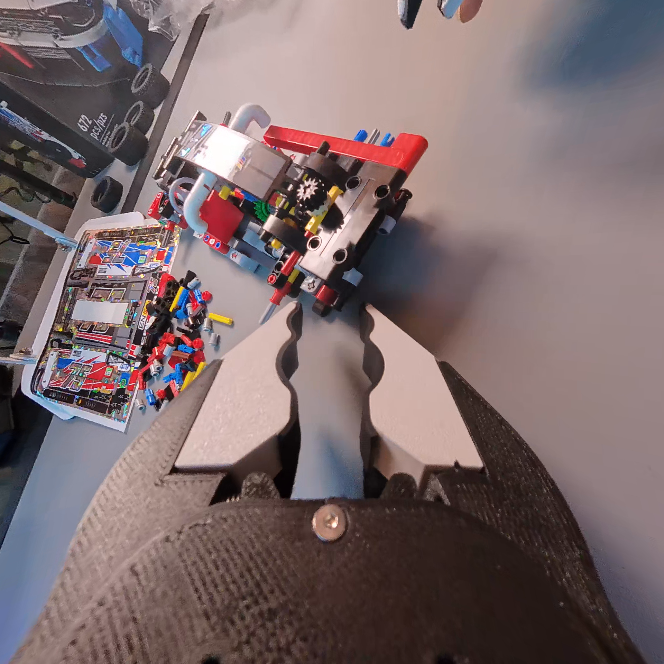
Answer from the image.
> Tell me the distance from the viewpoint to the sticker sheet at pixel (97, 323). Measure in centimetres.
28.3
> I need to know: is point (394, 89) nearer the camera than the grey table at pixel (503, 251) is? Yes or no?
no
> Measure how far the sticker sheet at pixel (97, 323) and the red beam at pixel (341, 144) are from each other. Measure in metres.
0.296
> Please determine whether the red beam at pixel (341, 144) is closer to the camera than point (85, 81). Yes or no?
yes
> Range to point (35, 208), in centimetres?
265.2
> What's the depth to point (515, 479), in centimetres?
6.1
